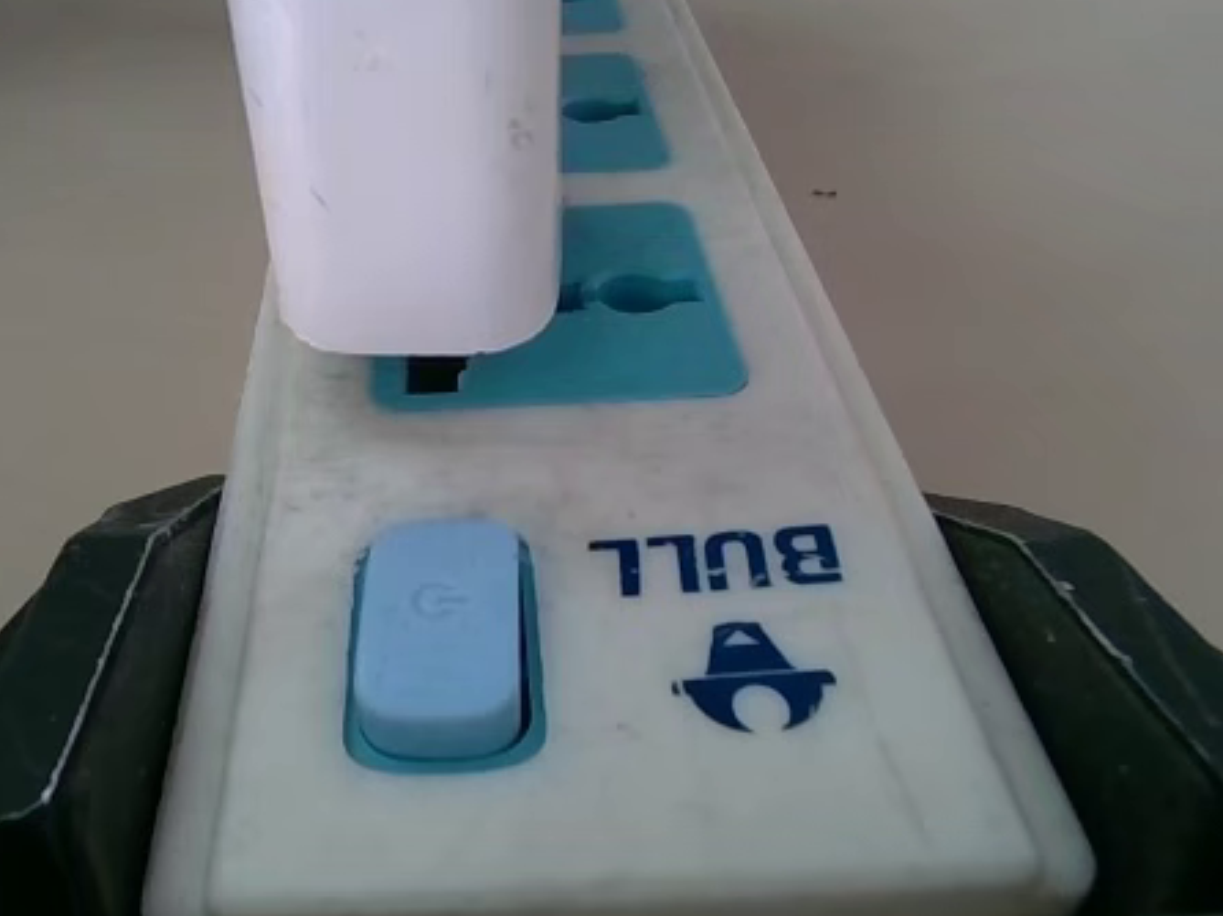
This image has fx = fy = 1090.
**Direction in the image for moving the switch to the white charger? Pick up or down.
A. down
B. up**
B. up

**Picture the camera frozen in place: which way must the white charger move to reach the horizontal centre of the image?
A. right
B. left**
A. right

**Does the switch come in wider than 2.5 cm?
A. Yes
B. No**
B. No

